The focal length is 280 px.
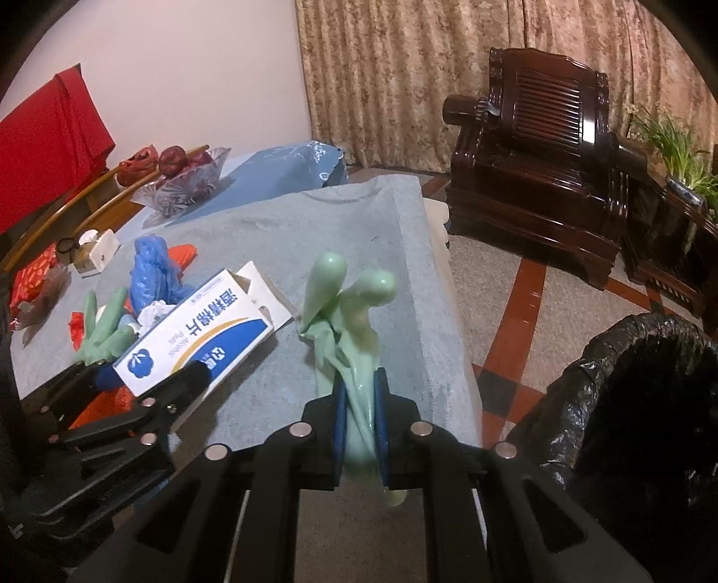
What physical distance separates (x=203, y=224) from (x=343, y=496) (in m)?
0.395

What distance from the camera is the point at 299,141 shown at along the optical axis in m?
2.093

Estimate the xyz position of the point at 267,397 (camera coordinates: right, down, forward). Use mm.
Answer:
(-59, 59, 166)

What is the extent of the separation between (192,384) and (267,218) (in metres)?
0.257

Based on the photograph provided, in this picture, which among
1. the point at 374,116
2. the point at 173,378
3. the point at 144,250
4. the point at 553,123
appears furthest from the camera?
the point at 374,116

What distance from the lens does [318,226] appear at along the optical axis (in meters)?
0.305

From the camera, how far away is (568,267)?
944 millimetres

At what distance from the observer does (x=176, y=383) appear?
11.7 cm

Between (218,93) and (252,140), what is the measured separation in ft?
1.657

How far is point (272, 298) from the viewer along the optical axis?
7.95 inches

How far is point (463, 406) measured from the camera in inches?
5.03

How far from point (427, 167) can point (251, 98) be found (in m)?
1.468

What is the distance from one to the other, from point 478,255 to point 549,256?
0.358 m

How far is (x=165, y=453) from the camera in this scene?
0.077 meters

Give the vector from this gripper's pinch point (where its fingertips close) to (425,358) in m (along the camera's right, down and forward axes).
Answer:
(0.035, -0.008, 0.018)

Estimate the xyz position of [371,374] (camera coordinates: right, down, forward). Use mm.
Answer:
(5, 29, 116)

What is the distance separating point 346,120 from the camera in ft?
6.246

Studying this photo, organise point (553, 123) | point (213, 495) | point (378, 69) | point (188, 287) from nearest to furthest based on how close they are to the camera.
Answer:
point (213, 495)
point (188, 287)
point (553, 123)
point (378, 69)

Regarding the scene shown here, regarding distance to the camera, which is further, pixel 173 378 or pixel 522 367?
pixel 522 367

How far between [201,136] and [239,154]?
359mm

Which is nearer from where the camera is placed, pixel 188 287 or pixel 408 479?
pixel 408 479

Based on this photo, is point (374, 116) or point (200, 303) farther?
point (374, 116)

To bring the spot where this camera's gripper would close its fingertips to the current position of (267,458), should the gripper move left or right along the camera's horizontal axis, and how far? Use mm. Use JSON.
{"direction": "left", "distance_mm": 26}

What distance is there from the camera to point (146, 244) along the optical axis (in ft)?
0.691

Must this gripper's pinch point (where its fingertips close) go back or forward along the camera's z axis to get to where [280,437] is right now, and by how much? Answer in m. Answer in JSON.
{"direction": "back", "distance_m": 0.055}

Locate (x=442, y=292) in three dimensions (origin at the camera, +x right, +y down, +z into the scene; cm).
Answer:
(5.9, -1.0, 18.7)

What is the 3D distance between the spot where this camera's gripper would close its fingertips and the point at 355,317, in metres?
0.031
